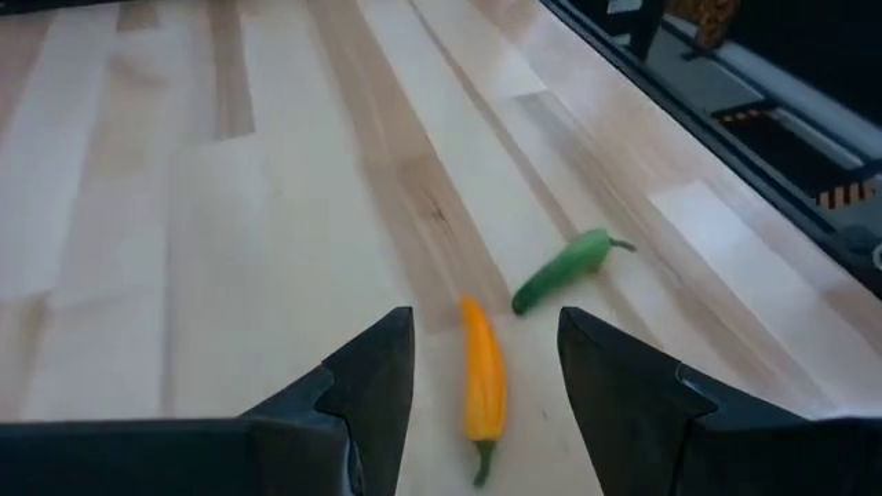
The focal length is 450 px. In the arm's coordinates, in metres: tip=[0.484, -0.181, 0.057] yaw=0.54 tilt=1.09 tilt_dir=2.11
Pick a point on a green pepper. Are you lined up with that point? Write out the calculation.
Green pepper: pixel (562, 269)
Going straight down, the gripper lands at: (474, 415)
Error right in the picture ~ 0.040 m
Error up in the picture ~ 0.060 m
Picture right, in the arm's axes = (cos(yaw), sin(yaw)) = (cos(0.54), sin(0.54)) = (0.858, 0.514)
Picture up, in the arm's axes = (-sin(yaw), cos(yaw)) = (-0.514, 0.858)
Move = error right * picture right + error up * picture up = 0.040 * (0.858, 0.514) + 0.060 * (-0.514, 0.858) = (0.003, 0.072) m
Target = tip + move = (0.484, -0.181) + (0.003, 0.072) = (0.487, -0.109) m
Distance to move = sqrt(0.003**2 + 0.072**2) = 0.072 m
Lined up (within 0.02 m)? 0.072 >= 0.02, so no
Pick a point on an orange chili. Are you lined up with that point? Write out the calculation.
Orange chili: pixel (480, 375)
Going straight down, the gripper lands at: (474, 415)
Error right in the picture ~ 0.003 m
Error up in the picture ~ 0.015 m
Picture right, in the arm's axes = (cos(yaw), sin(yaw)) = (cos(0.54), sin(0.54)) = (0.858, 0.514)
Picture up, in the arm's axes = (-sin(yaw), cos(yaw)) = (-0.514, 0.858)
Move = error right * picture right + error up * picture up = 0.003 * (0.858, 0.514) + 0.015 * (-0.514, 0.858) = (-0.005, 0.014) m
Target = tip + move = (0.484, -0.181) + (-0.005, 0.014) = (0.479, -0.167) m
Distance to move = sqrt((-0.005)**2 + 0.014**2) = 0.015 m
Lined up (within 0.02 m)? 0.015 < 0.02, so yes
